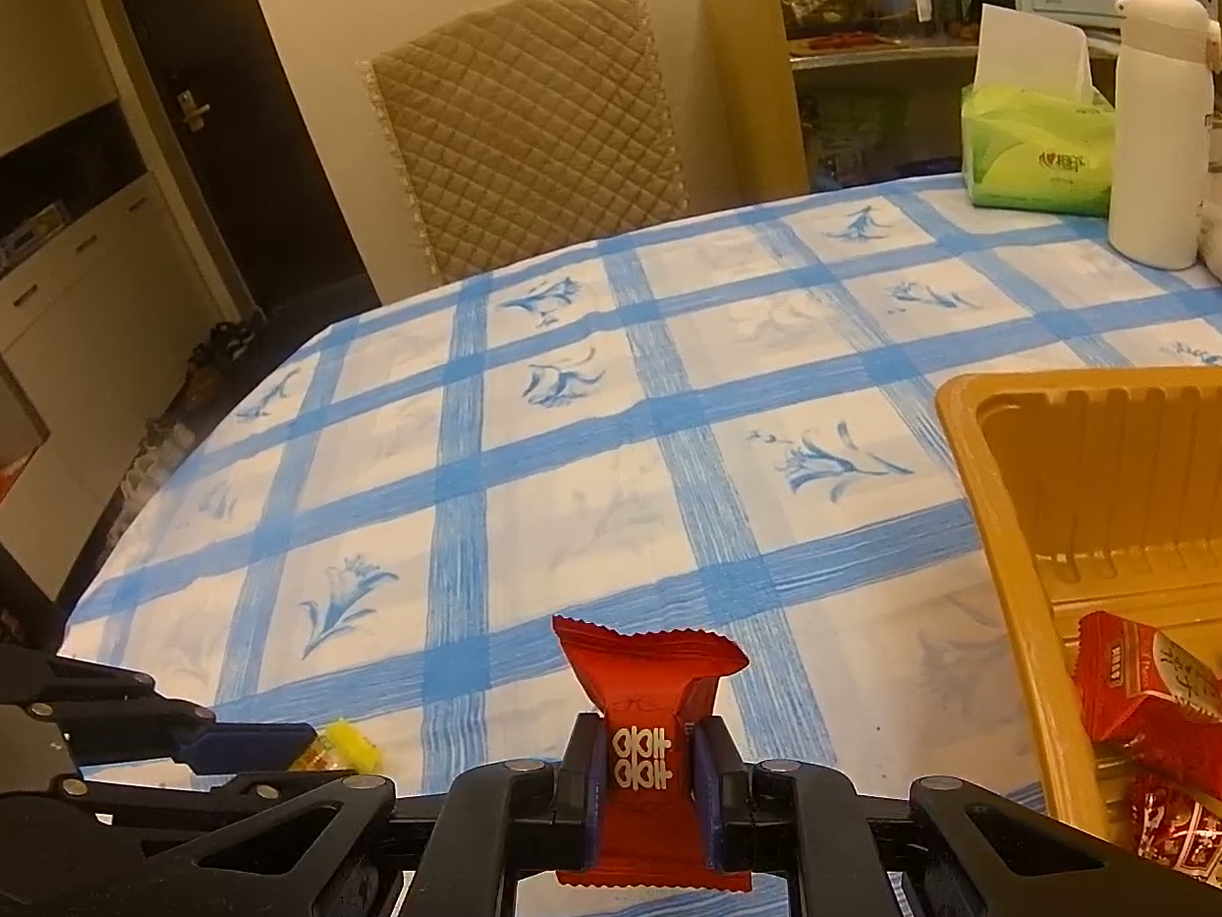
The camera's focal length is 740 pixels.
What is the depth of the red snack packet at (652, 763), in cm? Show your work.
Real size ~ 5.2 cm
Opposite edges: (650, 633), (654, 885)
Size in the image = sqrt((654 - 650)**2 + (885 - 633)**2) = 252 px
Depth = focal length * real size / size in the image = 740 * 5.2 / 252 = 15.3 cm
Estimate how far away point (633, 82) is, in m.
0.94
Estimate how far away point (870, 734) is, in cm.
21.9
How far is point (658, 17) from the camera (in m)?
1.00
